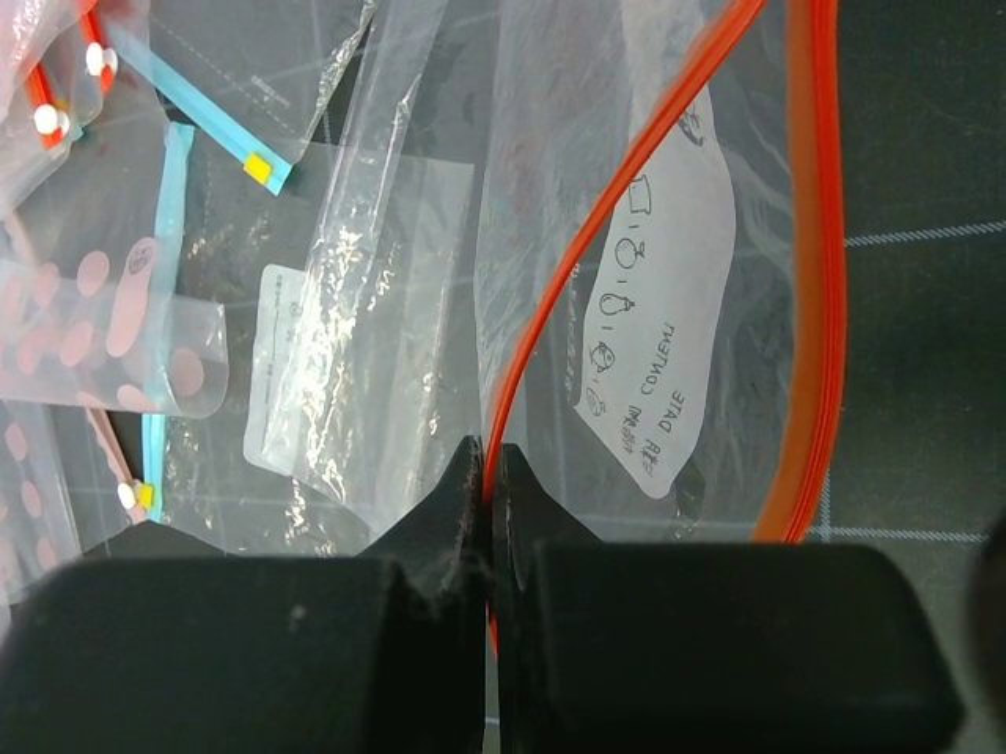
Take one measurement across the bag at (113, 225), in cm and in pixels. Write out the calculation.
True size ≈ 17.1 cm
Endpoints: (113, 91), (113, 407)
Apparent size = 407 - 91 = 316 px
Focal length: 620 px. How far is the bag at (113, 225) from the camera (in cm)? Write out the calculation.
Distance from the camera = focal length * true size / apparent size = 620 * 17.1 / 316 = 33.6 cm
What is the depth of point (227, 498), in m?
0.35
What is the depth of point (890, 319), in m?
0.22
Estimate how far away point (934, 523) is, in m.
0.22
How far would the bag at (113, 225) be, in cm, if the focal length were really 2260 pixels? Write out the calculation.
Distance from the camera = focal length * true size / apparent size = 2260 * 17.1 / 316 = 122.3 cm
